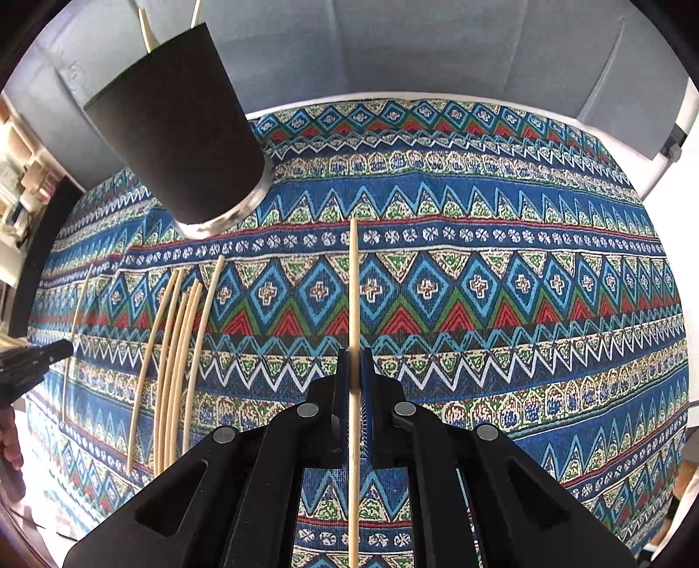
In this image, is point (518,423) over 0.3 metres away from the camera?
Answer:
nope
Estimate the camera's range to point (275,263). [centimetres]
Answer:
I'd estimate 19 centimetres.
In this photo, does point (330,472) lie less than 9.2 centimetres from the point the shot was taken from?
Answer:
nope
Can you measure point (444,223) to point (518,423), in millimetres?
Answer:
I get 153 millimetres.
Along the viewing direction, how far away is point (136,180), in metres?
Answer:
That's 0.28 metres.
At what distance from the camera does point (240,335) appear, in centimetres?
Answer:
About 18 centimetres.
